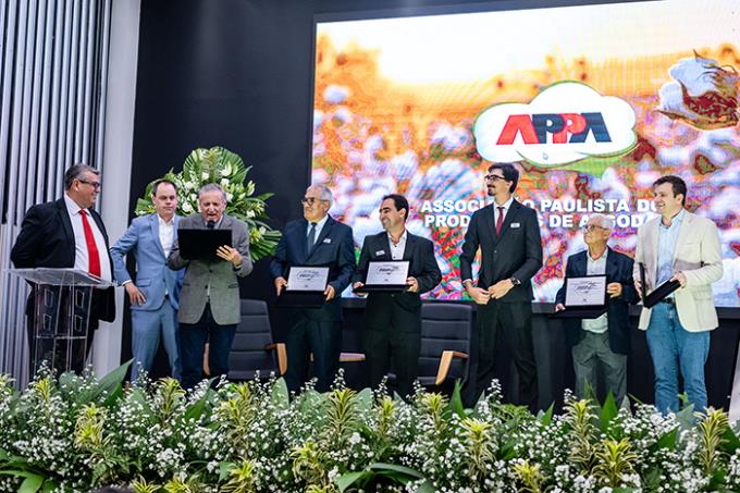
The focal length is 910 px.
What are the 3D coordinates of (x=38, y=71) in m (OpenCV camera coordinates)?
(-2.50, -1.32, 6.82)

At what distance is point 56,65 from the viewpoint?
701 centimetres

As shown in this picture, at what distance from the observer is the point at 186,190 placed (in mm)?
6613

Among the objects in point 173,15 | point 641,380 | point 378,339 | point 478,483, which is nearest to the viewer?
point 478,483

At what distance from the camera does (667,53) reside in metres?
6.46

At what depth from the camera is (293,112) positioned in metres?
7.42

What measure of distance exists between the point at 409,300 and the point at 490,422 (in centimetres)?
325

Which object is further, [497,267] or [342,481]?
[497,267]

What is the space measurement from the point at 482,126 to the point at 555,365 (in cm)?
185

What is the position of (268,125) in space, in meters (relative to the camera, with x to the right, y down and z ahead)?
(-0.84, -1.00, 7.47)

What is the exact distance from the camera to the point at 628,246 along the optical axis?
6.38m

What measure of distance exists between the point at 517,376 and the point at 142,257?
2.65 metres

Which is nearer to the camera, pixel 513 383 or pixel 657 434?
pixel 657 434

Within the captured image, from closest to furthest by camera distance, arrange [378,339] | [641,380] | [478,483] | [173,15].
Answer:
[478,483] → [378,339] → [641,380] → [173,15]

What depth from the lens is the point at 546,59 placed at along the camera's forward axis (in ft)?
22.1

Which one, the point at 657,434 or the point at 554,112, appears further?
the point at 554,112

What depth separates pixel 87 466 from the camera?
233cm

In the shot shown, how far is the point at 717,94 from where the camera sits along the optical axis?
6.31m

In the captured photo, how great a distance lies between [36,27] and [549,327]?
443 cm

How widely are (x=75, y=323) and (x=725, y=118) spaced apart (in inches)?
180

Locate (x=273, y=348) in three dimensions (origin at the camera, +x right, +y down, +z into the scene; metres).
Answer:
(-0.67, 0.71, 6.30)

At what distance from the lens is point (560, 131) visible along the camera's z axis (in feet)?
21.8

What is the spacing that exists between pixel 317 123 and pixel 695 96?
2826 mm
